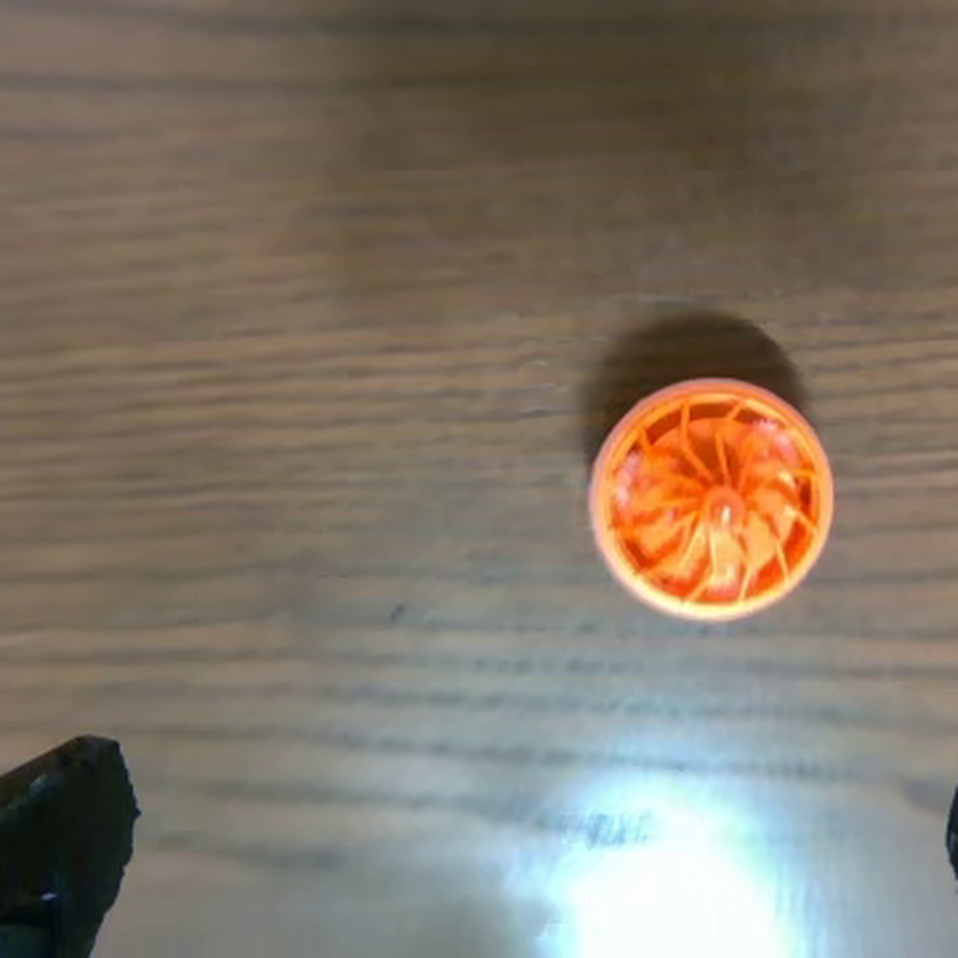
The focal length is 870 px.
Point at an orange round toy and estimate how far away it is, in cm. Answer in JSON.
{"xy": [711, 480], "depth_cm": 18.6}
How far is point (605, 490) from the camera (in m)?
0.189
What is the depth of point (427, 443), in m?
0.214
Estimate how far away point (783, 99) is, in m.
0.199
